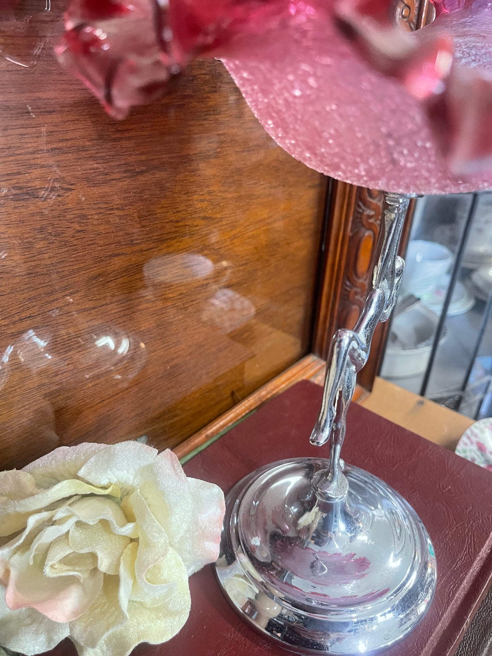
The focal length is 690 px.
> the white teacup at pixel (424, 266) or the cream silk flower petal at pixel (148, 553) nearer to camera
the cream silk flower petal
